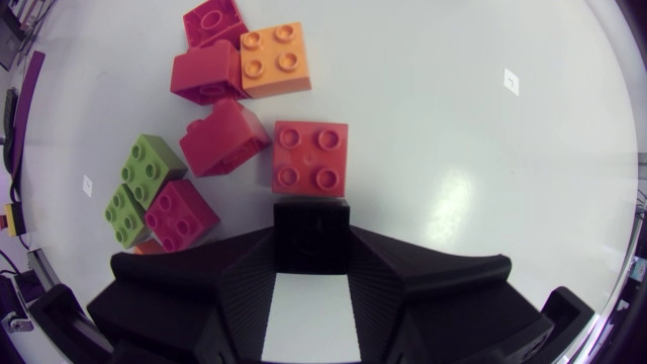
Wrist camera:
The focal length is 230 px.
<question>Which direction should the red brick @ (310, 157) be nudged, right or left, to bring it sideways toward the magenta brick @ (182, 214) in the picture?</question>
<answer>left</answer>
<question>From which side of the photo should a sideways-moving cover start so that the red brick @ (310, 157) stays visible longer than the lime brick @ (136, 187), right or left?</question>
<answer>left</answer>
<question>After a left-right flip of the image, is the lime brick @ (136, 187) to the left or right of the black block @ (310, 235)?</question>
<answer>right</answer>
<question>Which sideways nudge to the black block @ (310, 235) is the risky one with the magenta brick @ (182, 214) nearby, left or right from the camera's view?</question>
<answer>left</answer>
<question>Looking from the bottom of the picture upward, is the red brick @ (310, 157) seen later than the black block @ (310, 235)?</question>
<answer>yes</answer>
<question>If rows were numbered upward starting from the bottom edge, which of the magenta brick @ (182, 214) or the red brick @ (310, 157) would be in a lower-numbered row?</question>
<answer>the magenta brick</answer>
